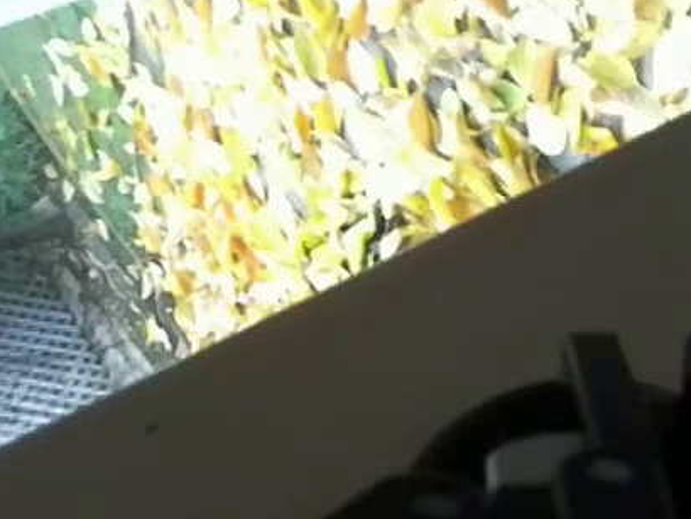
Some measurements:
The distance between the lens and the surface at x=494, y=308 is 21.3 cm.
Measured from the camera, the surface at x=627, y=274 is 21.8 cm away.
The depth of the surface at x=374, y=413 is 19.9 cm.
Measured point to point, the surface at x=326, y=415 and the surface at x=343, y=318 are 2.0 cm apart.
